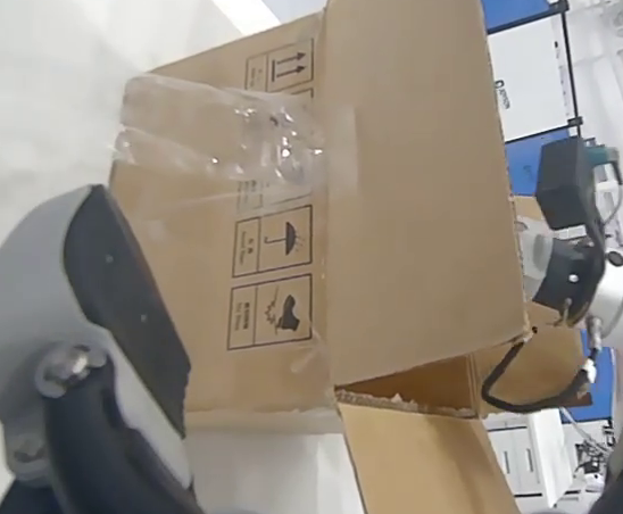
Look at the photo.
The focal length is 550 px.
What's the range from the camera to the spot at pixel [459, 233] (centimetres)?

approximately 20.2 centimetres

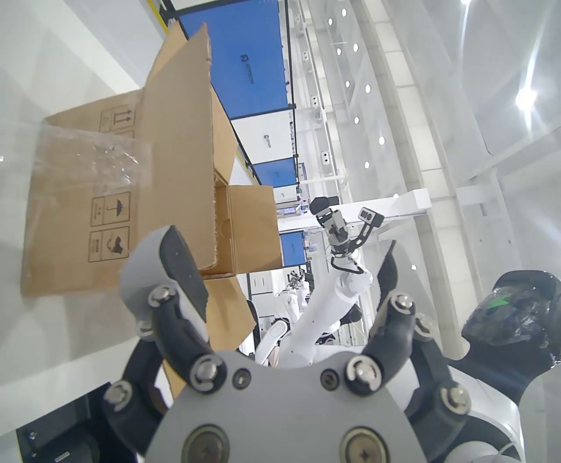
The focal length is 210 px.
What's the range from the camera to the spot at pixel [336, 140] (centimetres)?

approximately 675.3 centimetres

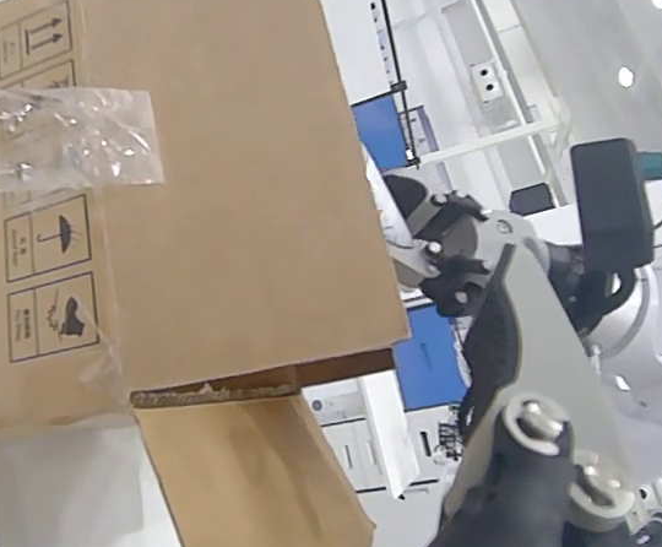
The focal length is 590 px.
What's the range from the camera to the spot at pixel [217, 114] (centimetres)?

approximately 27.1 centimetres

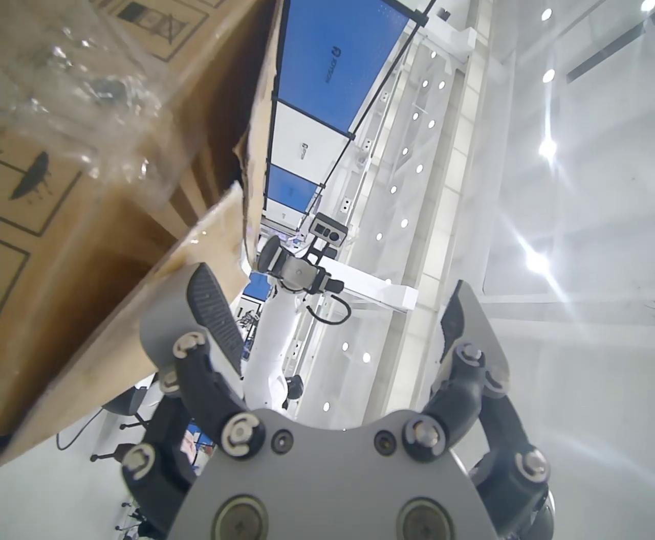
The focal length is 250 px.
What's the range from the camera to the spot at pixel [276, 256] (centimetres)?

approximately 38.2 centimetres

